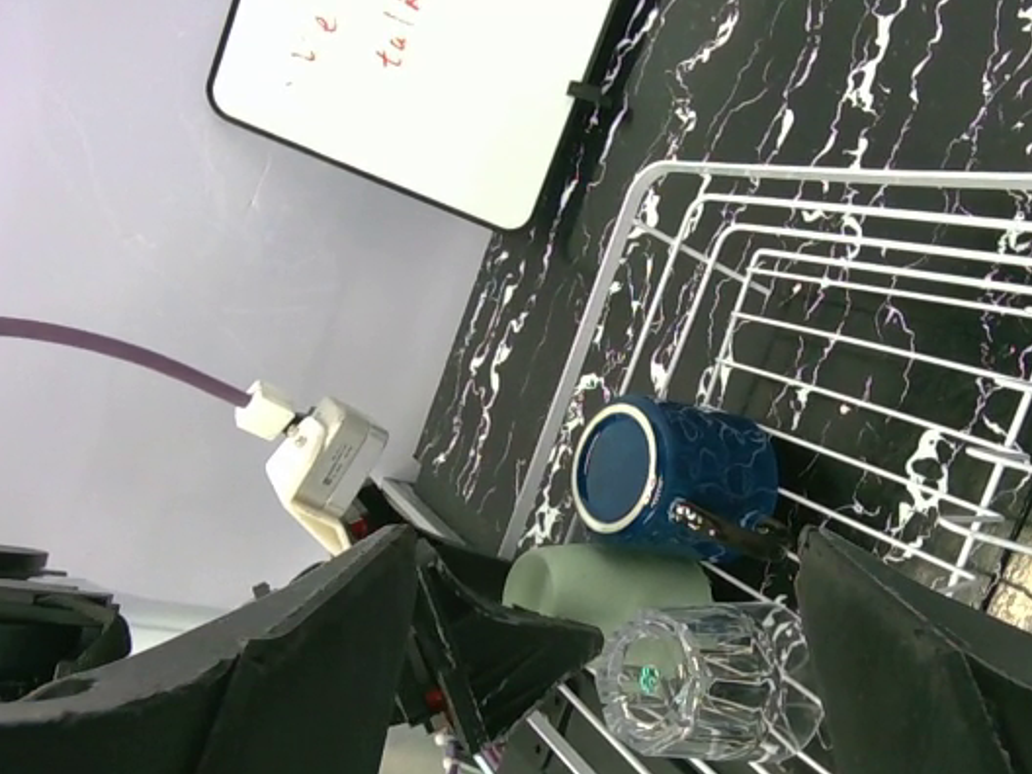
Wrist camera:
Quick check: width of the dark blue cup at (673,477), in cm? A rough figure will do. roughly 8 centimeters
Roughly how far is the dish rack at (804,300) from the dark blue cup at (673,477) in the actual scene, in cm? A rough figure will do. roughly 16 centimeters
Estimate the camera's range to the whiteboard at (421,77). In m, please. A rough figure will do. roughly 0.66 meters
